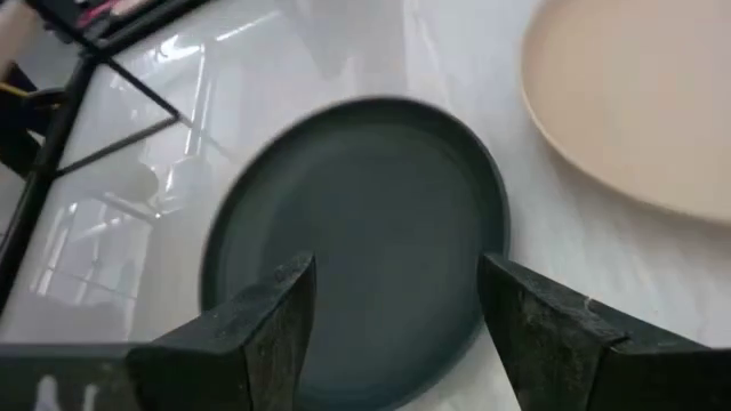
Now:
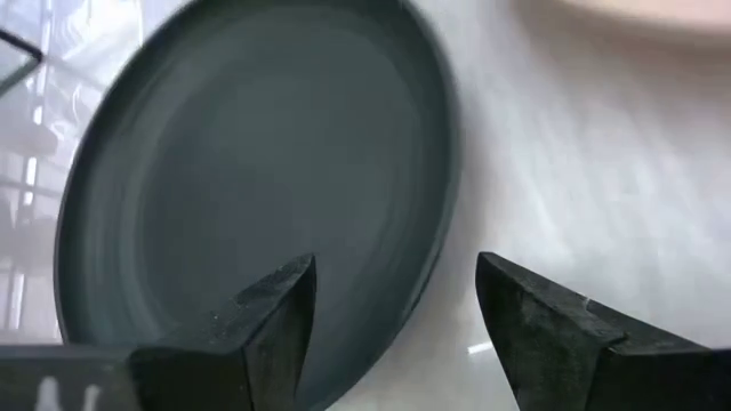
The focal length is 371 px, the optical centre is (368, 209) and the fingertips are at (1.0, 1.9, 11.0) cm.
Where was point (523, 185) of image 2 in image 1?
[547, 275]
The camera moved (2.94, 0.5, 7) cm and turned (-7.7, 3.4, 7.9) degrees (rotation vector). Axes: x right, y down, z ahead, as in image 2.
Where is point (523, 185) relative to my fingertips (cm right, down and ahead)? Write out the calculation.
In image 1: (547, 275)
Lens distortion: small, but the point shifts too little to triangulate reliably
Depth ≈ 13.9 cm
Right of the camera = (x - centre x) × depth / focal length = (523 - 368) × 13.9 / 371 = 5.8 cm
Down from the camera = (y - centre y) × depth / focal length = (185 - 209) × 13.9 / 371 = -0.9 cm
Offset = (right, down, depth) - fingertips = (5.8, -0.9, 13.9) - (1.0, 1.9, 11.0) = (4.8, -2.8, 2.9) cm
Between the fingers? no
